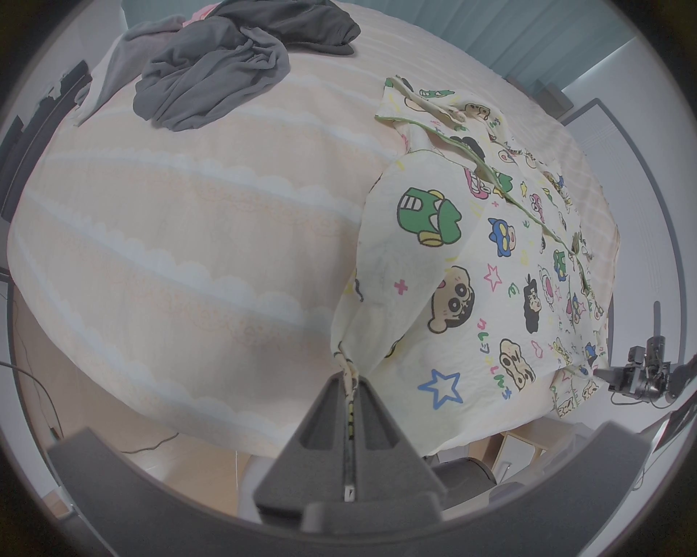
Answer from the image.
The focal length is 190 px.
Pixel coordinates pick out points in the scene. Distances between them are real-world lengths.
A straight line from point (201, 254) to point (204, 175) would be 6.4 centimeters long.
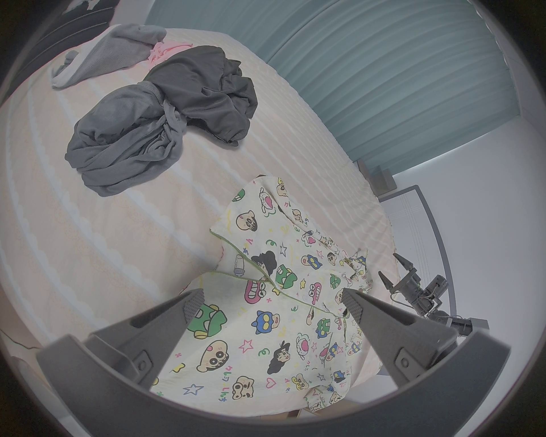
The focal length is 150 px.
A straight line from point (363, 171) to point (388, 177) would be 34.1 centimeters long.
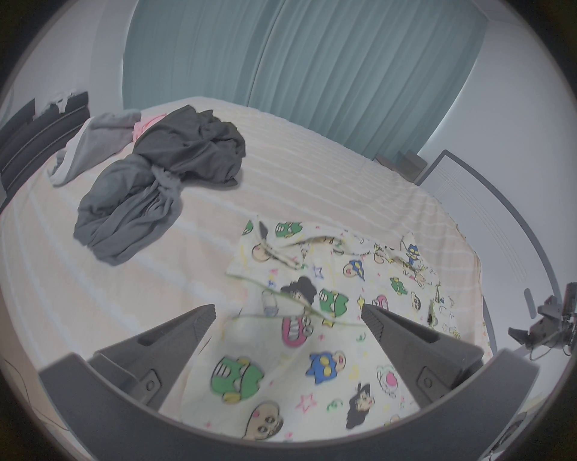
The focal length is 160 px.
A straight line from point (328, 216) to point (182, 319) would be 33.8 centimeters long.
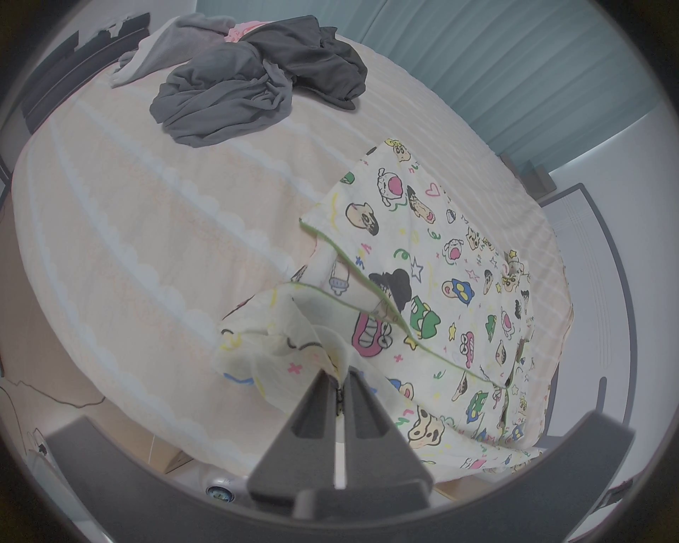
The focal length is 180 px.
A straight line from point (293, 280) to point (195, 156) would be 16.7 centimeters long.
